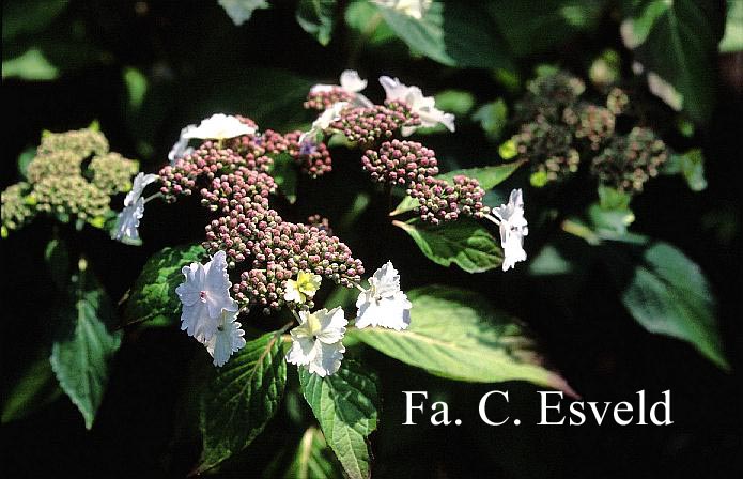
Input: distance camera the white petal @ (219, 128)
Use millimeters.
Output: 380 millimeters
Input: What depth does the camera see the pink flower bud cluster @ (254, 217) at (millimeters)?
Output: 357 millimeters
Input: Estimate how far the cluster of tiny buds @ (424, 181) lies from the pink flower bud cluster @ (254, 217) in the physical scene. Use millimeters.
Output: 54 millimeters
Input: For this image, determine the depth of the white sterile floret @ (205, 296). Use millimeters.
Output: 338 millimeters
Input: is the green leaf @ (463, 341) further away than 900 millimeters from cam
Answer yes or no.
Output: no
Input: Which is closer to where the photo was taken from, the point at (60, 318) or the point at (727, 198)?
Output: the point at (60, 318)
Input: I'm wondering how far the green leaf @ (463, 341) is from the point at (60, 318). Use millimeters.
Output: 140 millimeters
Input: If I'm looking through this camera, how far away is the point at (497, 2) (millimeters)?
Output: 490 millimeters
